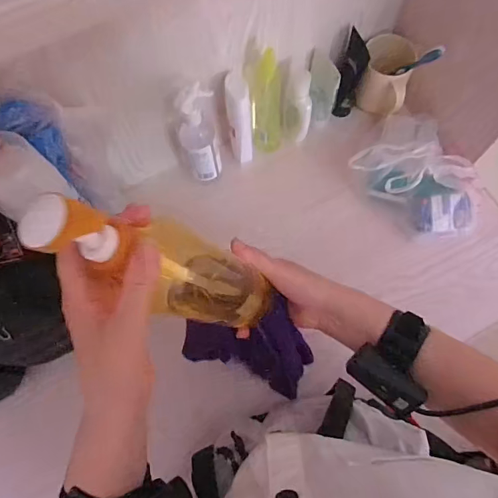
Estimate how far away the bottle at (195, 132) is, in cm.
60.7
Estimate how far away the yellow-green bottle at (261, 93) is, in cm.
62.7
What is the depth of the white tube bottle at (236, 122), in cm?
63.6
